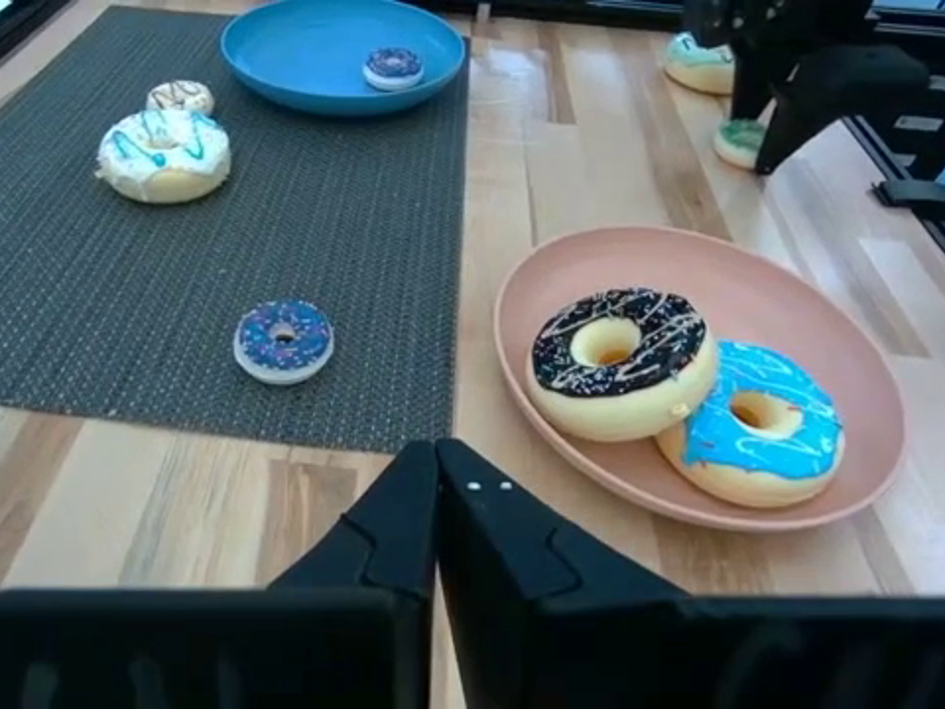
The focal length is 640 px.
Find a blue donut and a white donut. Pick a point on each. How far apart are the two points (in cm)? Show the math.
Blue donut: pixel (286, 331), depth ≈ 31.8 cm
White donut: pixel (164, 156), depth ≈ 39.8 cm
Offset in the image plane ≈ 14.4 cm
Depth offset = 39.8 - 31.8 = 8.0 cm
Distance = √(offset in the image plane² + depth offset²) = √(14.4² + 8.0²) = 16.5 cm
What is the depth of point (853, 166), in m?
0.50
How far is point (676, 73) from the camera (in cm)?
58.2
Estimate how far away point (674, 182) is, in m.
0.47
